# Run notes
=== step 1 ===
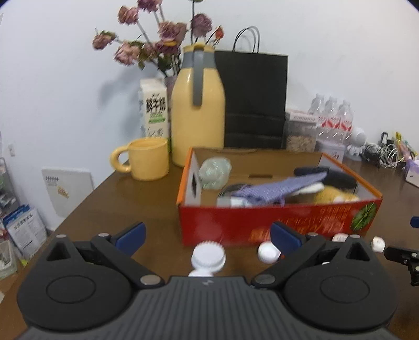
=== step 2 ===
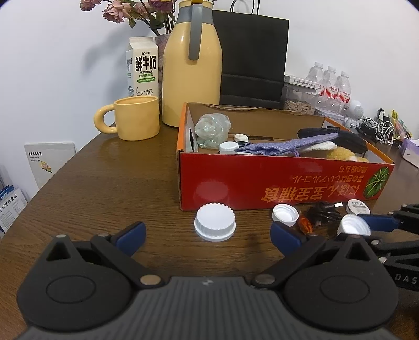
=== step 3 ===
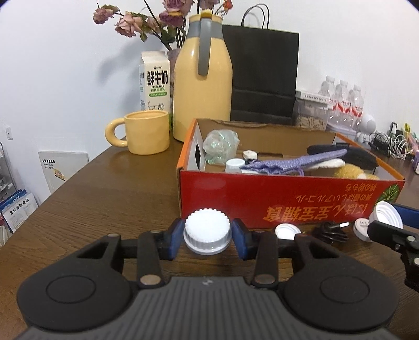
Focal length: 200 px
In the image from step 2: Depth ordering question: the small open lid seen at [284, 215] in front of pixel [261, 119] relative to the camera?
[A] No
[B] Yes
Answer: [B]
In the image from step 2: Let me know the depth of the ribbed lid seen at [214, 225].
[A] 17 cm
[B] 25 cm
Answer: [A]
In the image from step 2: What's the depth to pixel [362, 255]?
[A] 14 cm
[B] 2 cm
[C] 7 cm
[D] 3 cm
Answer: [C]
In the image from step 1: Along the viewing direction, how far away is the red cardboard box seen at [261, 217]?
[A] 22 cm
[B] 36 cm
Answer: [A]
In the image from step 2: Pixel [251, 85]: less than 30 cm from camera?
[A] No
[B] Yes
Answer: [A]
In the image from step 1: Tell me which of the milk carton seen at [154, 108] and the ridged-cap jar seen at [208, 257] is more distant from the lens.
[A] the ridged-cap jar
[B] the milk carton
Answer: [B]
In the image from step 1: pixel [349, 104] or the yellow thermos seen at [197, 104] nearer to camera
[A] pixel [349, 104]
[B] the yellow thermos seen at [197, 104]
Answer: [B]
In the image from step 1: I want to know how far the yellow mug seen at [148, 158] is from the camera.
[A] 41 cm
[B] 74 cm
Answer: [A]
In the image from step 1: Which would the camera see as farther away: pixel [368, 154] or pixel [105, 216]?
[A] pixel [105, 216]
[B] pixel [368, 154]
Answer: [B]
